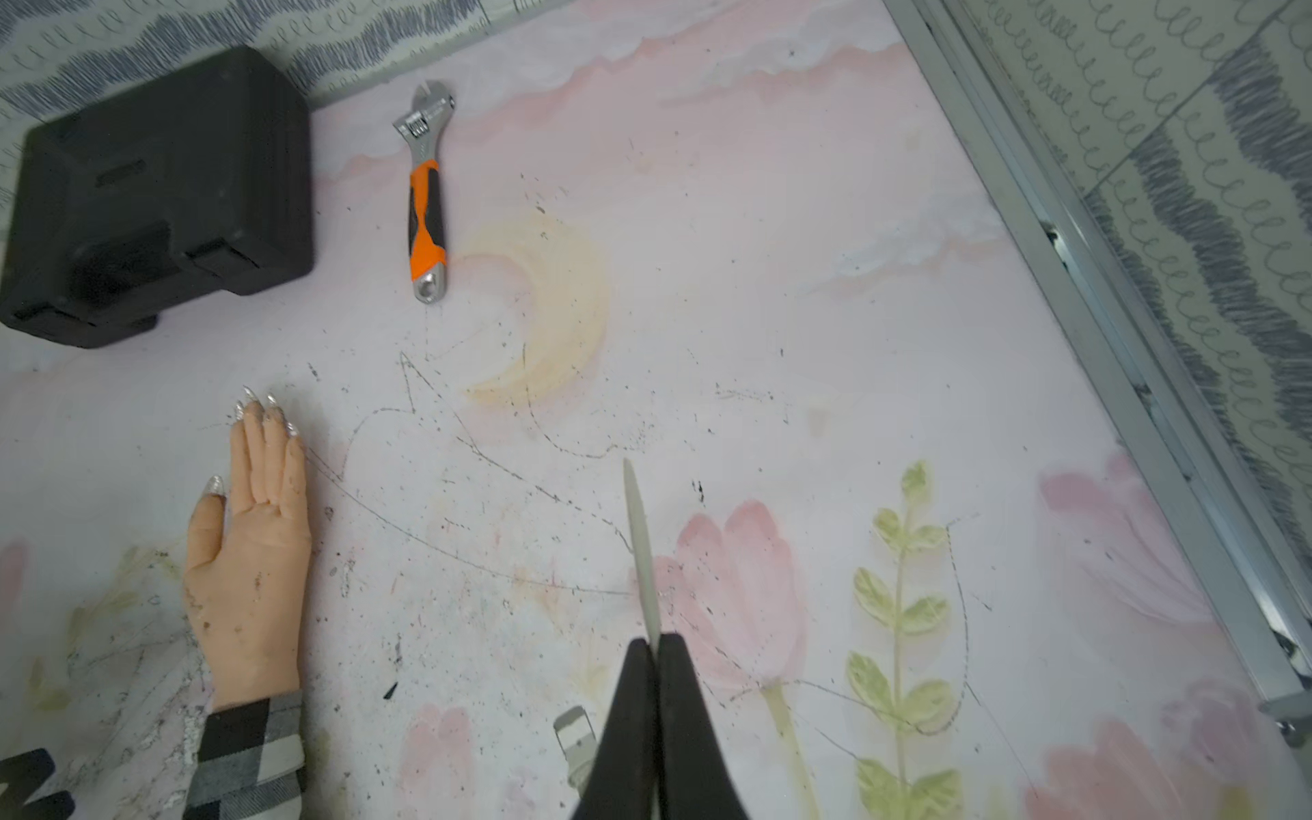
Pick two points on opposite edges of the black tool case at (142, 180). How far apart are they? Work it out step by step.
Physical span ≈ 18.6 cm
Opposite edges: (113, 97), (184, 300)
Apparent span = √((184 - 113)² + (300 - 97)²) = 215 px
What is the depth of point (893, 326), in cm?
31.0
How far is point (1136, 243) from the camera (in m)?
0.324
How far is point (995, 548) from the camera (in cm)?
27.1
